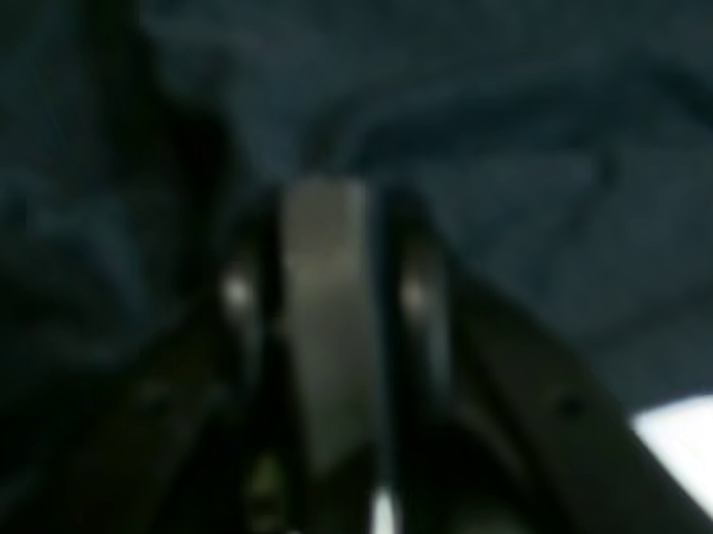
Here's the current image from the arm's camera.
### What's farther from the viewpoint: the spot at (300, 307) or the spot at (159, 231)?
The spot at (159, 231).

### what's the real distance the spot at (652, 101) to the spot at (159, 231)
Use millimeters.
91 millimeters.

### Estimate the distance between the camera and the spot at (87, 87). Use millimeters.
162 millimeters.

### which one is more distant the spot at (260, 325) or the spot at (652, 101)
The spot at (652, 101).

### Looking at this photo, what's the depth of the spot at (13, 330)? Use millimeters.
149 millimeters.

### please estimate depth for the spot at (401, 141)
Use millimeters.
168 millimeters.

